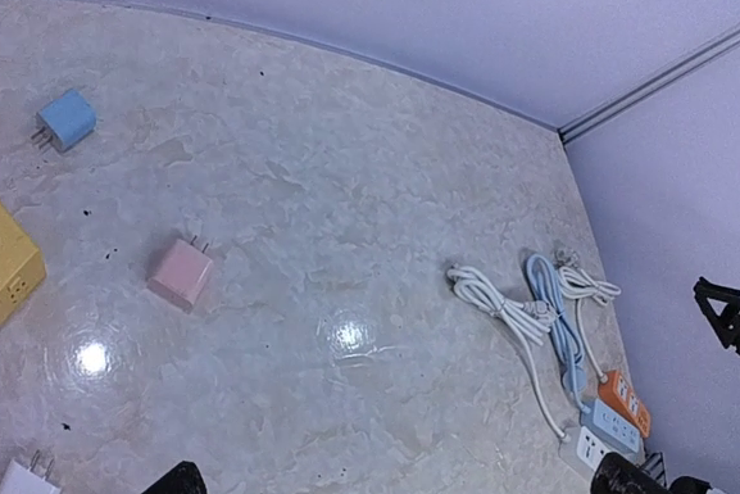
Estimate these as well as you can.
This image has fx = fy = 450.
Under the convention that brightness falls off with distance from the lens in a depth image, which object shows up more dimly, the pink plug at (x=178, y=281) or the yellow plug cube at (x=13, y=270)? The pink plug.
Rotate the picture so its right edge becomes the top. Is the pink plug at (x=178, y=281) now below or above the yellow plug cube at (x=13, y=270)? Above.
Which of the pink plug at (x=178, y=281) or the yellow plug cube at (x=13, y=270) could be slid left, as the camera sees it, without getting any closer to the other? The yellow plug cube.
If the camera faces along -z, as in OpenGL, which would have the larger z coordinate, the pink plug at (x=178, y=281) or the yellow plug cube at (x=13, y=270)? The yellow plug cube.
